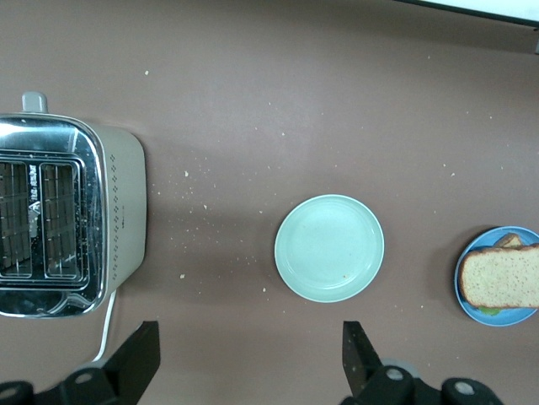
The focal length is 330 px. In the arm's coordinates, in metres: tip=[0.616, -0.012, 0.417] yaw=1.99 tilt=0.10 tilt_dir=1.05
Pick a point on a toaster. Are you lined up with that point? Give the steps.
Toaster: at (73, 173)
Going straight down, the gripper lands at: (252, 201)
Offset right in the picture ≈ -0.206 m
Offset up in the picture ≈ 0.068 m
Picture right, in the arm's axes = (cos(yaw), sin(yaw)) = (cos(1.99), sin(1.99)) = (-0.407, 0.913)
Picture up, in the arm's axes = (-sin(yaw), cos(yaw)) = (-0.913, -0.407)
Move = offset right · picture right + offset up · picture up = -0.206 · (-0.407, 0.913) + 0.068 · (-0.913, -0.407) = (0.022, -0.216) m
Target = tip + move = (0.616, -0.012) + (0.022, -0.216) = (0.638, -0.228) m
Distance to move = √(0.022² + (-0.216)²) = 0.217 m
Lined up (within 0.02 m)? 0.217 ≥ 0.02, so no
